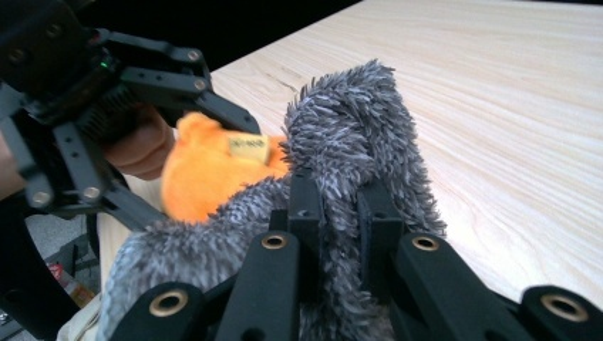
<question>What is the depth value of the cloth near 356,142?
A: 9 cm
B: 2 cm
C: 6 cm
D: 4 cm</question>
<answer>A</answer>
<question>What is the depth value of the surface at 31,314?
A: 87 cm
B: 41 cm</question>
<answer>B</answer>
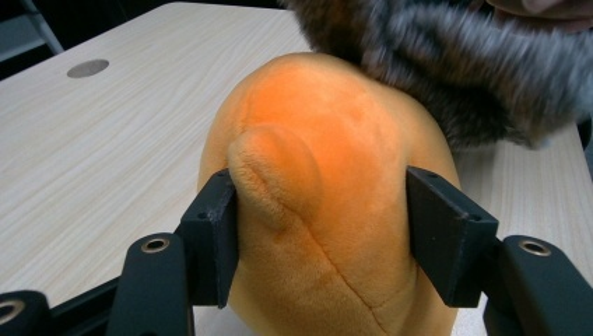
<question>What is the depth value of the plush toy near 329,189?
A: 5 cm
B: 21 cm
C: 13 cm
D: 8 cm</question>
<answer>D</answer>
<question>What is the depth value of the surface at 561,77?
A: 10 cm
B: 6 cm</question>
<answer>A</answer>
